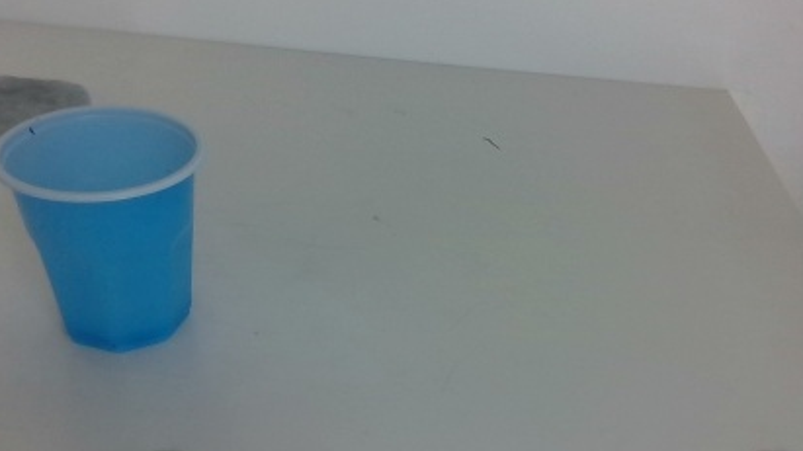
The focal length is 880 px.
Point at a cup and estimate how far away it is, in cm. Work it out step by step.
Location: (96, 163)
Edges: (95, 108), (95, 346)
Apparent span = 346 − 108 = 238 px
Actual span ≈ 9.3 cm
Distance = focal length × actual span ÷ apparent span = 880 × 9.3 ÷ 238 = 34.4 cm
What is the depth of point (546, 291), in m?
0.406
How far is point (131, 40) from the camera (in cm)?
60.0
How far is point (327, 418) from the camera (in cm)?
32.6
